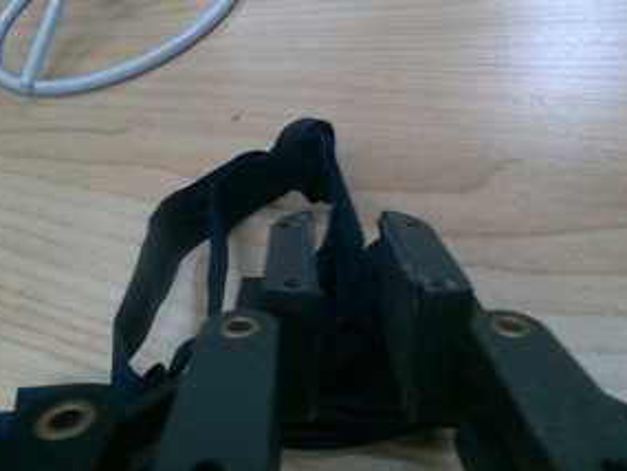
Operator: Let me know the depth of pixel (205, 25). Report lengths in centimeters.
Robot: roughly 20.0 centimeters
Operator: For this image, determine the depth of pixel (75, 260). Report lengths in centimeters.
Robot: roughly 14.9 centimeters
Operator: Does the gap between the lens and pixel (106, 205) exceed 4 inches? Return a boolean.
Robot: true
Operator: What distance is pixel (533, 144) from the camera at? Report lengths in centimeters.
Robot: roughly 13.7 centimeters
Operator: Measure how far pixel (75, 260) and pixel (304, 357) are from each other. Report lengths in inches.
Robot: roughly 4.1 inches
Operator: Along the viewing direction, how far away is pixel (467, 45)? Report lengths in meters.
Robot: roughly 0.165 meters
